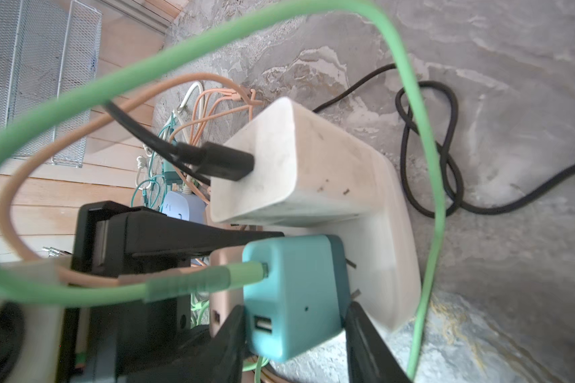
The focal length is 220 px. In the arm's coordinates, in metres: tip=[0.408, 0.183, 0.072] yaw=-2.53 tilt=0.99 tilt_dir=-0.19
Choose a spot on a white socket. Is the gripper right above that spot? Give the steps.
White socket: pixel (385, 236)
Spot straight below the gripper: (361, 290)
Offset right in the image ≈ 0.030 m
Offset up in the image ≈ 0.031 m
Image right, in the arm's axes = (cos(yaw), sin(yaw)) = (cos(-2.53), sin(-2.53)) = (-0.819, -0.574)
Image up, in the arm's axes = (-sin(yaw), cos(yaw)) = (0.574, -0.819)
Move = offset right × image right + offset up × image up = 0.030 × (-0.819, -0.574) + 0.031 × (0.574, -0.819) = (-0.007, -0.043) m
New position = tip + move = (0.408, 0.183) + (-0.007, -0.043) = (0.401, 0.140) m
Distance to move = √((-0.007)² + (-0.043)²) = 0.044 m
Lined up (within 0.02 m)? 0.044 ≥ 0.02, so no
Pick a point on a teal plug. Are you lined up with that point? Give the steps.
Teal plug: pixel (290, 281)
Spot straight below the gripper: (361, 290)
Offset right in the image ≈ 0.011 m (measured in the arm's xy plane; from this camera angle, the point appears left of the landing spot)
Offset up in the image ≈ 0.016 m
Image right, in the arm's axes = (cos(yaw), sin(yaw)) = (cos(-2.53), sin(-2.53)) = (-0.819, -0.574)
Image up, in the arm's axes = (-sin(yaw), cos(yaw)) = (0.574, -0.819)
Move = offset right × image right + offset up × image up = 0.011 × (-0.819, -0.574) + 0.016 × (0.574, -0.819) = (0.000, -0.019) m
New position = tip + move = (0.408, 0.183) + (0.000, -0.019) = (0.408, 0.164) m
Distance to move = √(0.000² + (-0.019)²) = 0.019 m
Lined up (within 0.02 m)? 0.019 < 0.02, so yes
